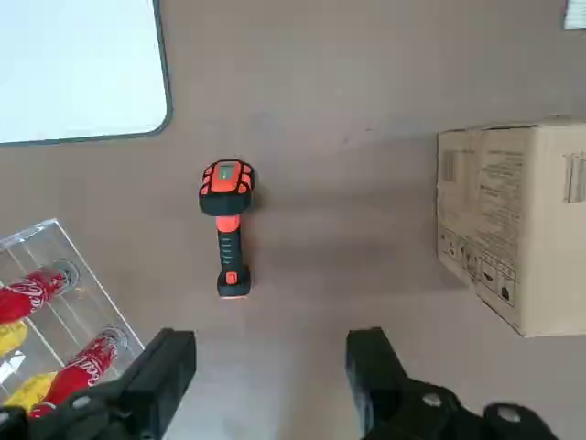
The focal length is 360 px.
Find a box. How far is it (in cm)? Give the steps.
Location: (511, 181)
Opposite edges: (511, 125), (511, 324)
Size in pixels = 324 - 125 = 199 px
Actual size ≈ 19.9 cm
Depth = focal length * actual size / size in pixels = 360 * 19.9 / 199 = 36.0 cm
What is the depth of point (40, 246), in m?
0.576
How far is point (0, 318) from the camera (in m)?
0.443
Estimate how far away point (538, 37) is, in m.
0.491
